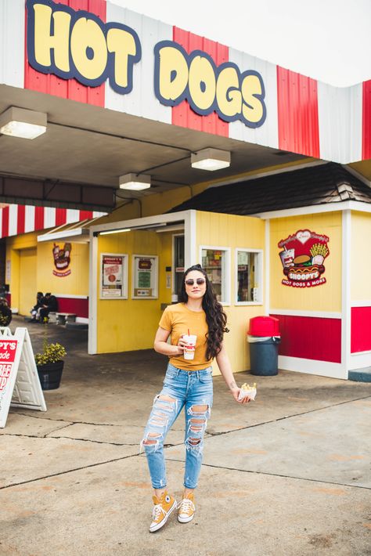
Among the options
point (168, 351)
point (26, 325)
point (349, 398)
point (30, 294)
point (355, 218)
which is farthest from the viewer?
point (30, 294)

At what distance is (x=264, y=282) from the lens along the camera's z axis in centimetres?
1021

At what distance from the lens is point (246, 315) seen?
32.4ft

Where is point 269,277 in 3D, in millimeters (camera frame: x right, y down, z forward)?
(1658, -8, 10250)

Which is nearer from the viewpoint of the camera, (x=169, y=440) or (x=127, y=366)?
(x=169, y=440)

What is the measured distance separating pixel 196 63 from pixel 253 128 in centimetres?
139

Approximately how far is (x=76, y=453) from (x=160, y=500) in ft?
5.93

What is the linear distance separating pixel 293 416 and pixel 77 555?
3.89 meters

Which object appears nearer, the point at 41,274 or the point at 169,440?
the point at 169,440

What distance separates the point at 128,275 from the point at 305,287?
454cm

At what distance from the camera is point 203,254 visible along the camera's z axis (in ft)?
30.6

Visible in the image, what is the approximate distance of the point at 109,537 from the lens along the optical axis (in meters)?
3.41

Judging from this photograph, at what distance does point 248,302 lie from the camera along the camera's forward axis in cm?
991

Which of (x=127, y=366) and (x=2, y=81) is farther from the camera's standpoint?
(x=127, y=366)

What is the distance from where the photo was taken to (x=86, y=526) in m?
3.57

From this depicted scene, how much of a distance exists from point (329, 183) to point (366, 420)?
455 cm

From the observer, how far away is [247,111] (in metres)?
8.18

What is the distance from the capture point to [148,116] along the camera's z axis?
23.4 feet

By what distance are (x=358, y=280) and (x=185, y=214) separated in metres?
3.23

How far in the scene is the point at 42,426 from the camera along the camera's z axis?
6.07 m

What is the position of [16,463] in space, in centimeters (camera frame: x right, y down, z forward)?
(-157, 172, 482)

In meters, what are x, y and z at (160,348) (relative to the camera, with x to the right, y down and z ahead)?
(-0.18, 0.50, 3.71)

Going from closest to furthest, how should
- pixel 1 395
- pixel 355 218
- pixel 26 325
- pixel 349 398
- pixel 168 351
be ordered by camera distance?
pixel 168 351, pixel 1 395, pixel 349 398, pixel 355 218, pixel 26 325
